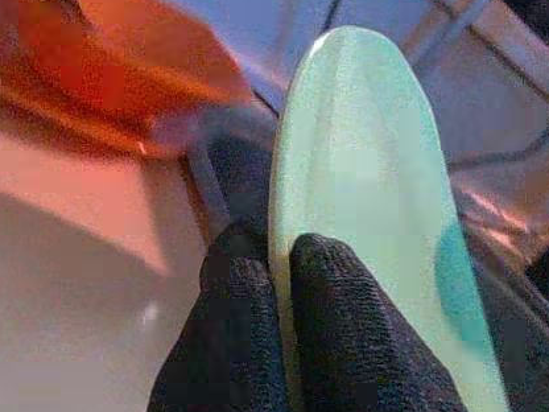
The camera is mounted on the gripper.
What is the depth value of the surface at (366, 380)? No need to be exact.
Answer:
62 millimetres
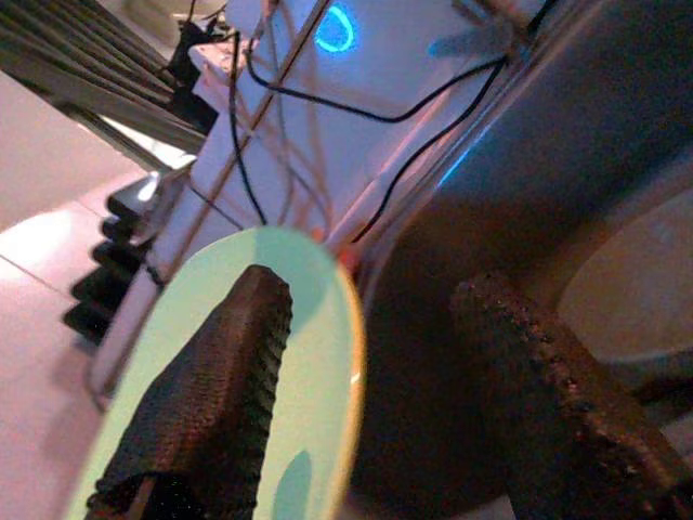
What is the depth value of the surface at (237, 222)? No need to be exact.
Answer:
607 millimetres
